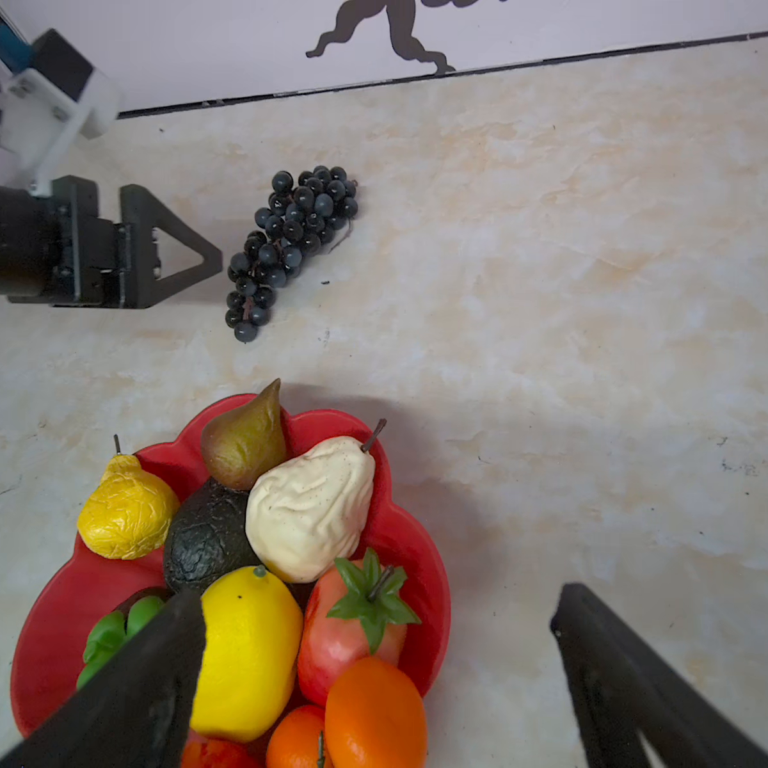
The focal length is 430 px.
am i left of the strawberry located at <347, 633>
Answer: No.
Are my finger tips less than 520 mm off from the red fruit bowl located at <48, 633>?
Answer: Yes.
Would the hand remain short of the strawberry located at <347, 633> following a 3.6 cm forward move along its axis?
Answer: Yes.
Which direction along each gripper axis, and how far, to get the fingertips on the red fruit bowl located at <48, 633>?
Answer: Left by 204 mm, down by 163 mm, forward by 103 mm.
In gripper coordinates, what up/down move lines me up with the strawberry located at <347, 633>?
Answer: Down by 108 mm.
